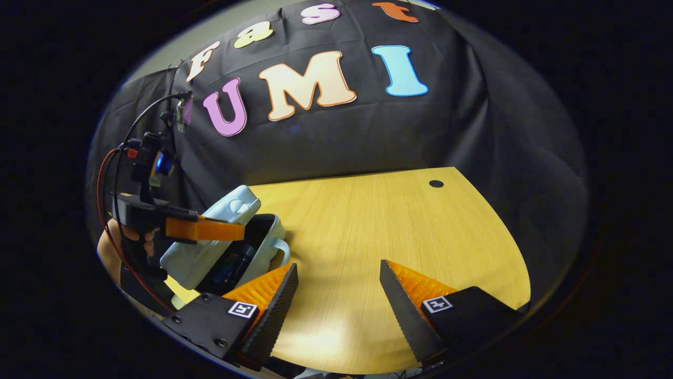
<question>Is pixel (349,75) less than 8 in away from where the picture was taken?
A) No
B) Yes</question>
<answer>A)</answer>
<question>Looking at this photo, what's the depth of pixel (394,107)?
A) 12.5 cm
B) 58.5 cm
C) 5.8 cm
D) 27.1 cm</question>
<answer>B)</answer>
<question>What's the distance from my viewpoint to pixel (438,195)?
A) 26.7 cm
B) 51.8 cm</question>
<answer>B)</answer>
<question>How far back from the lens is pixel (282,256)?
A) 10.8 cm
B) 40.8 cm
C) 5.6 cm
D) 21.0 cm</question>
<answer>B)</answer>
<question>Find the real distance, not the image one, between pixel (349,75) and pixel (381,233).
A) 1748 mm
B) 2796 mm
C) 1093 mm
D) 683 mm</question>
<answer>D)</answer>
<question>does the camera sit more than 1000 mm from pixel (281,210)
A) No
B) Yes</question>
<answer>A)</answer>
